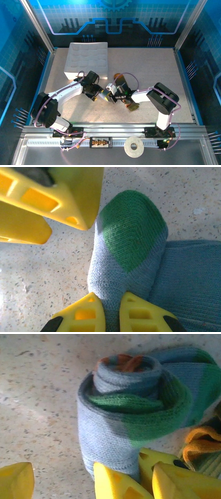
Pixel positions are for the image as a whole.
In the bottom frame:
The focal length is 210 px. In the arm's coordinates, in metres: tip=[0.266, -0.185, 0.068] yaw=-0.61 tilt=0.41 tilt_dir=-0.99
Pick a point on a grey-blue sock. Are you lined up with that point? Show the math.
Grey-blue sock: at (130, 411)
Going straight down, the gripper lands at: (59, 401)
Gap right in the picture ≈ 0.027 m
Gap up in the picture ≈ 0.016 m, after correcting for the viewing angle (in raw pixels, the point is below the landing spot)
Picture right, in the arm's axes = (cos(yaw), sin(yaw)) = (cos(-0.61), sin(-0.61)) = (0.820, -0.573)
Picture up, in the arm's axes = (-sin(yaw), cos(yaw)) = (0.573, 0.820)
Move = gap right × picture right + gap up × picture up = 0.027 × (0.820, -0.573) + 0.016 × (0.573, 0.820) = (0.031, -0.002) m
New position = tip + move = (0.266, -0.185) + (0.031, -0.002) = (0.297, -0.187) m
Distance to move = √(0.031² + (-0.002)²) = 0.031 m
Lined up (within 0.02 m)? 0.031 ≥ 0.02, so no
